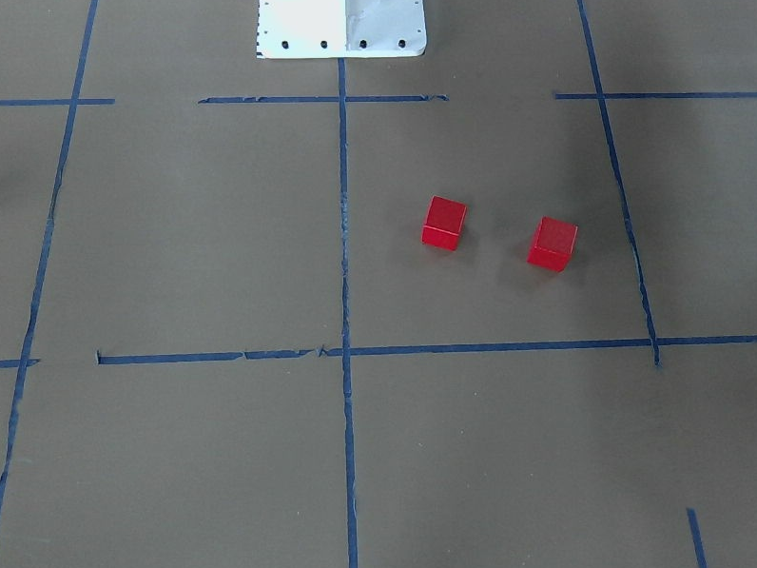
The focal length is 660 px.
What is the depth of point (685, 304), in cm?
88.3
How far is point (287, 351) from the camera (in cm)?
83.2
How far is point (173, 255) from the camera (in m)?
0.883
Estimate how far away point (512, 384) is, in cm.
82.4
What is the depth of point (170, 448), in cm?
78.0
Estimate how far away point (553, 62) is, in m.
1.052
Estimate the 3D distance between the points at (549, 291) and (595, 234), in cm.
11.5
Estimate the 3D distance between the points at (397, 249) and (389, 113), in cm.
22.9
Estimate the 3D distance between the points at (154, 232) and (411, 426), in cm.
43.1
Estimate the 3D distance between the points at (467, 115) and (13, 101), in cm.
67.4
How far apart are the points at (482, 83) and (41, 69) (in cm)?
67.7
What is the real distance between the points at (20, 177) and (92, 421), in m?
0.377
